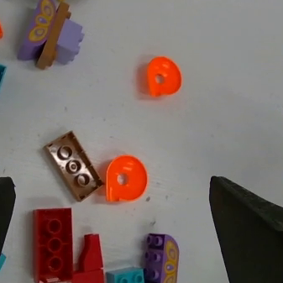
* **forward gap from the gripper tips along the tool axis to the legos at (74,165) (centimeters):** 11.0
